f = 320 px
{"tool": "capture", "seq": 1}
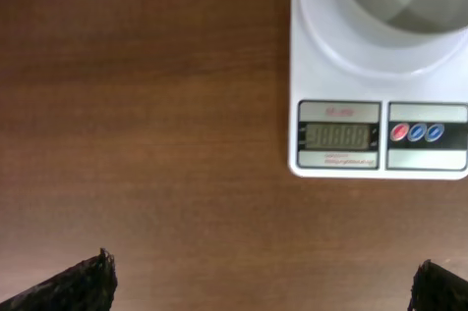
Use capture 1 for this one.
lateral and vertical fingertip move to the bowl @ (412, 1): Right 11 cm; up 8 cm
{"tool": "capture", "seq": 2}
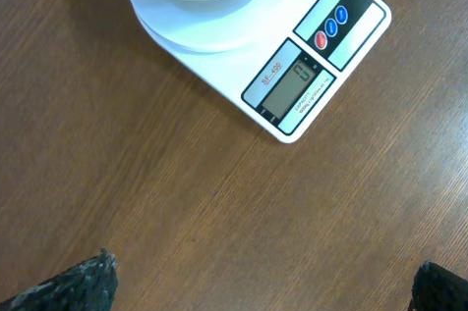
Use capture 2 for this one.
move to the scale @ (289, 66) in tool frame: Right 2 cm; up 3 cm; forward 22 cm
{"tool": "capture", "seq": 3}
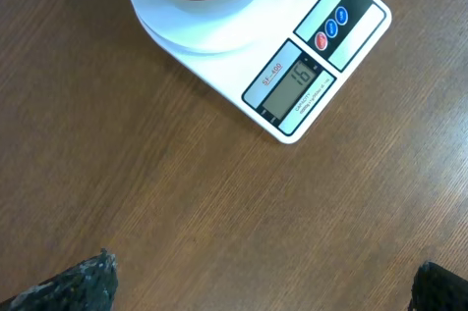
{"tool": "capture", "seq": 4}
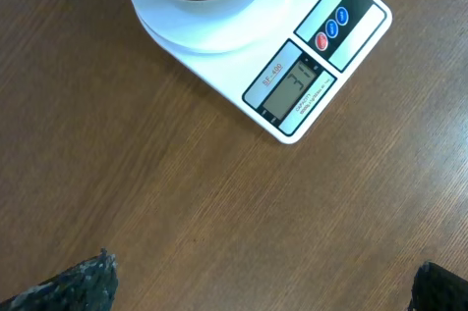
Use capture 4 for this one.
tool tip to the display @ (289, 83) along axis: 21 cm
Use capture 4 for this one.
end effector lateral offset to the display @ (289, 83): Right 2 cm
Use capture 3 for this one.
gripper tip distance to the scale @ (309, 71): 22 cm
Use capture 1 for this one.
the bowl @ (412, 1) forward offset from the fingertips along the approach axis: 21 cm
